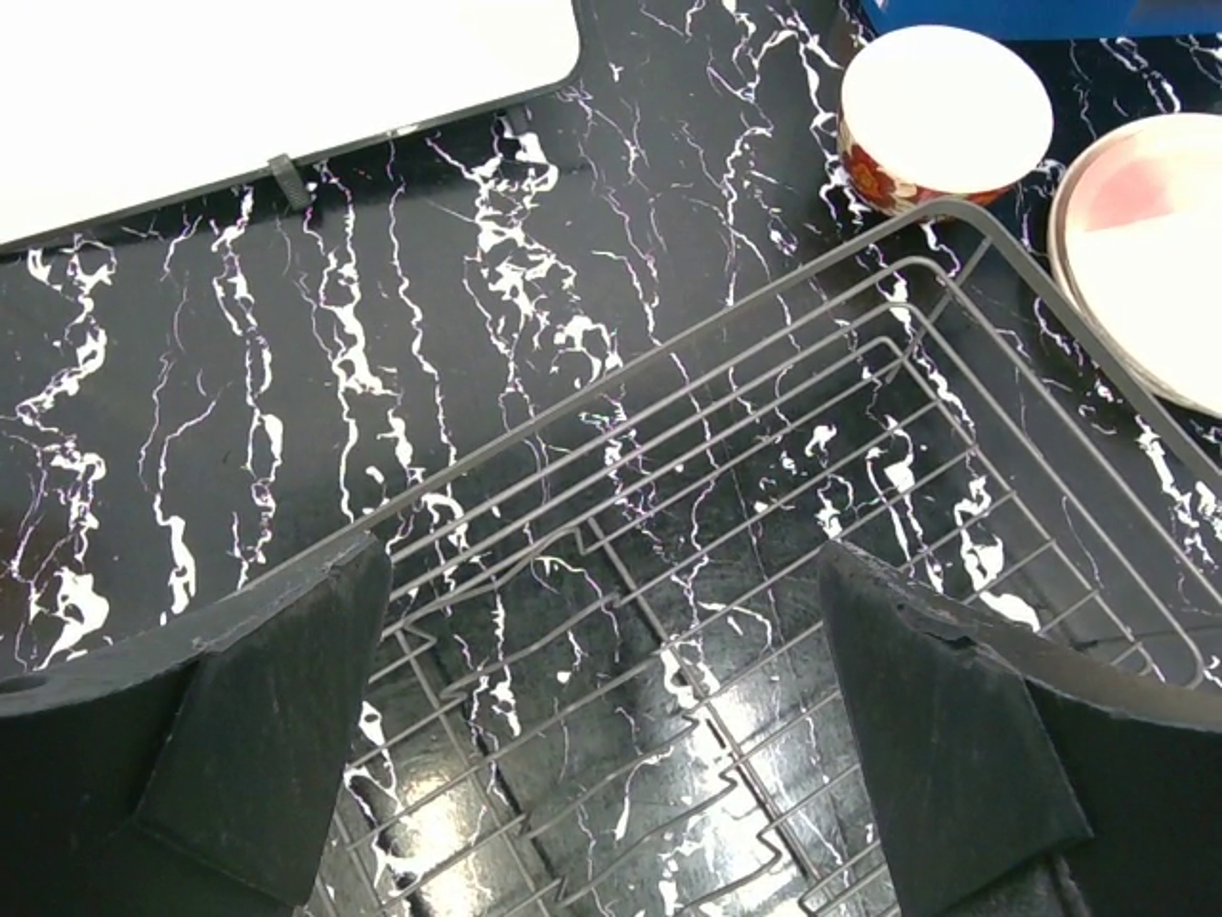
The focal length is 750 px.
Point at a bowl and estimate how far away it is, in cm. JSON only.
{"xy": [944, 109], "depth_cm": 40.9}
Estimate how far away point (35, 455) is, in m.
0.410
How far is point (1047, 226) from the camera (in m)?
0.458
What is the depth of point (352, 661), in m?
0.099
